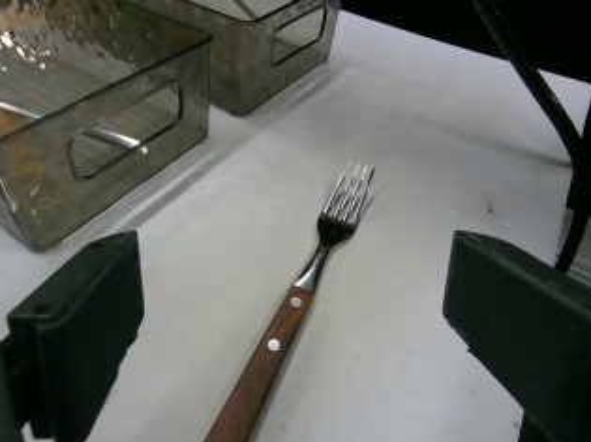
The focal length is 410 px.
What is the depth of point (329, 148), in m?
0.314
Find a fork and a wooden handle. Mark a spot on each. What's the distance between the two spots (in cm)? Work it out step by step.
Fork: pixel (344, 210), depth ≈ 26.8 cm
Wooden handle: pixel (233, 426), depth ≈ 16.5 cm
Gap across the image ≈ 11.3 cm
Depth gap = 26.8 − 16.5 = 10.3 cm
Distance = √(gap across the image² + depth gap²) = √(11.3² + 10.3²) = 15.3 cm
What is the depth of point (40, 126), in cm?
18.2
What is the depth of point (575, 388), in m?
0.064
